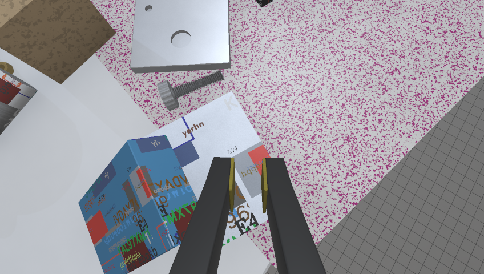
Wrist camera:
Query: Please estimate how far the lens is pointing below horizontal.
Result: 76°
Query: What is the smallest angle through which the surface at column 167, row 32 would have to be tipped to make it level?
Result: 0°
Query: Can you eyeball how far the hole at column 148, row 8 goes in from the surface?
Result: 4mm
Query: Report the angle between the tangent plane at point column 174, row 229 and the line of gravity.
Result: 39°
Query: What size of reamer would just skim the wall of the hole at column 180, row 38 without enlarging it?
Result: 18mm
